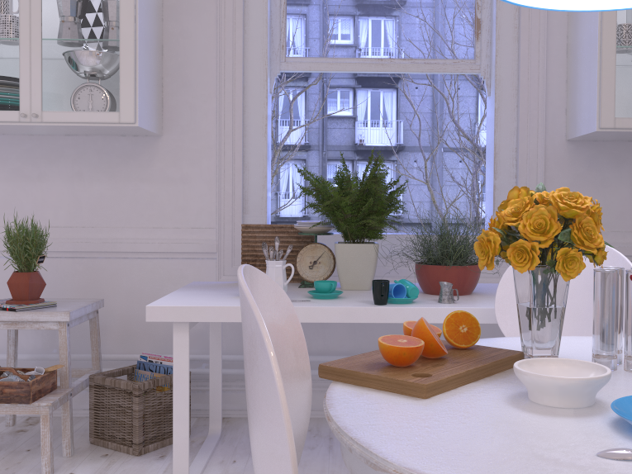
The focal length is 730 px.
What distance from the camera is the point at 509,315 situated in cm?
207

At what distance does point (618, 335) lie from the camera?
137 cm

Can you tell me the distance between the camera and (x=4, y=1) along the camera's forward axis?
287 cm

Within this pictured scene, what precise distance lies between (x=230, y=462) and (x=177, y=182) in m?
1.26

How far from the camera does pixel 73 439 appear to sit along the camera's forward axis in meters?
2.77

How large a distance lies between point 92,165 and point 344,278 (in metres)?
1.33

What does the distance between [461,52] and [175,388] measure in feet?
6.64

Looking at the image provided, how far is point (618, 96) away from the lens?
2816mm

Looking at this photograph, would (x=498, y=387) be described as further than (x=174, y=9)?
No

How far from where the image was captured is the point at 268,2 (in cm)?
327

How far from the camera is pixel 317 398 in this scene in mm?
3287

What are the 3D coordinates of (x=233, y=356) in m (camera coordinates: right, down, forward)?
(-0.36, 0.52, 3.24)

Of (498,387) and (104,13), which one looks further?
(104,13)

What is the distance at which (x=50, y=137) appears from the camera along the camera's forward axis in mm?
3291

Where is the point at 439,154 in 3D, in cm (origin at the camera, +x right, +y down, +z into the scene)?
(112, -75, 655)

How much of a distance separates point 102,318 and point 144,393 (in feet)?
2.16

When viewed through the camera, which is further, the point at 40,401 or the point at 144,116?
the point at 144,116

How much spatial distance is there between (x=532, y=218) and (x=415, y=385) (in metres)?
0.39

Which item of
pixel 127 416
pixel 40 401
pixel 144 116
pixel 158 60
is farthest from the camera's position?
pixel 158 60

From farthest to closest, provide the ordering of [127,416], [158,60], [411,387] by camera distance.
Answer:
[158,60]
[127,416]
[411,387]

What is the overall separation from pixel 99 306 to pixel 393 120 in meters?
4.06

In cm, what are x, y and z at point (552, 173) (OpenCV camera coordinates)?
(106, -28, 323)

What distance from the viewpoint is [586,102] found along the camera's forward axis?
295 cm
